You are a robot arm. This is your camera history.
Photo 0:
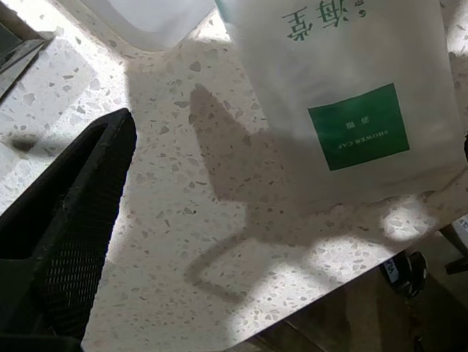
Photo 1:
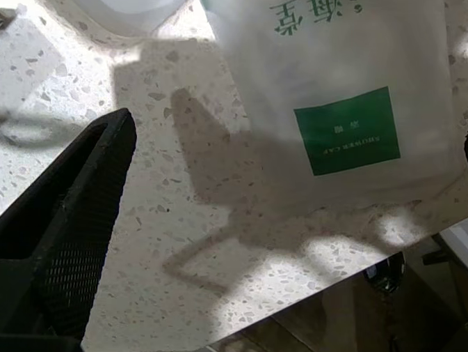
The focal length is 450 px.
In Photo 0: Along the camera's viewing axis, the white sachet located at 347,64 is 14 centimetres out.
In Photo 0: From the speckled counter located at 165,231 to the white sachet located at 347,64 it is 12 centimetres.
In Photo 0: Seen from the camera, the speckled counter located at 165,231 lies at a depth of 21 centimetres.
